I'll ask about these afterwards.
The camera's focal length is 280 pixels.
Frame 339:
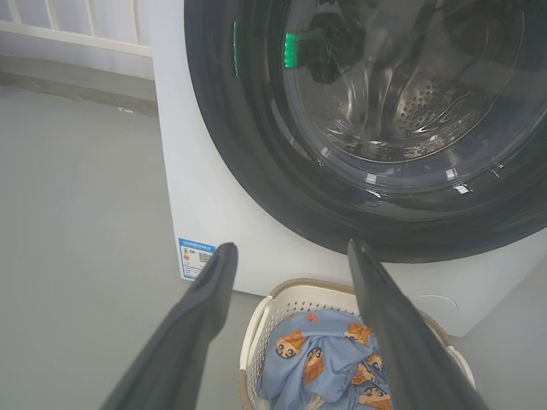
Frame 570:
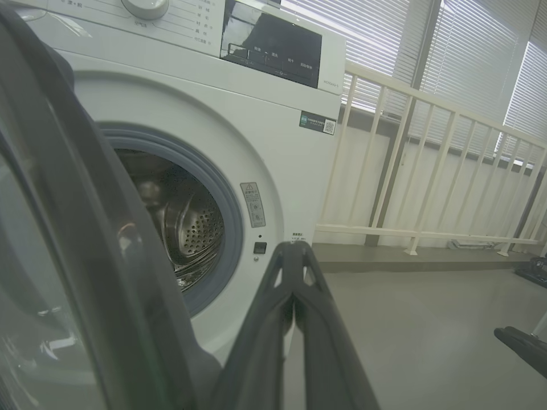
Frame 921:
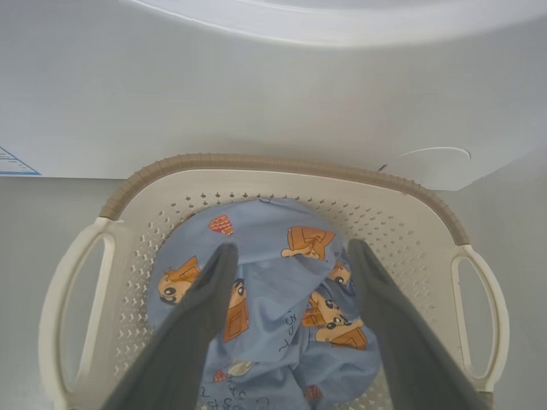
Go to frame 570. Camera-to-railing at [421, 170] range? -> ~145.6 centimeters
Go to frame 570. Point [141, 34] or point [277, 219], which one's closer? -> Point [141, 34]
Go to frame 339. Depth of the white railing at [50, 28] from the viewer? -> ~105.8 centimeters
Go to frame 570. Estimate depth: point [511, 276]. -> ~164.2 centimeters
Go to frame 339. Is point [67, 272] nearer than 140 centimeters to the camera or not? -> Yes
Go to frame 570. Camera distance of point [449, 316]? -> ~118.0 centimeters
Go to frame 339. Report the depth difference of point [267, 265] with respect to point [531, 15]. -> ~27.4 centimeters
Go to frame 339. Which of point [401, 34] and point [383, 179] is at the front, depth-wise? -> Point [401, 34]
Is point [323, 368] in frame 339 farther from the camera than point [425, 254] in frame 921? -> Yes
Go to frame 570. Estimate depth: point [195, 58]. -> ~36.2 centimeters
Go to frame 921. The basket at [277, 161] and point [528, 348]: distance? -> ~41.5 centimeters
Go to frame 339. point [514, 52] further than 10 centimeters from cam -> Yes
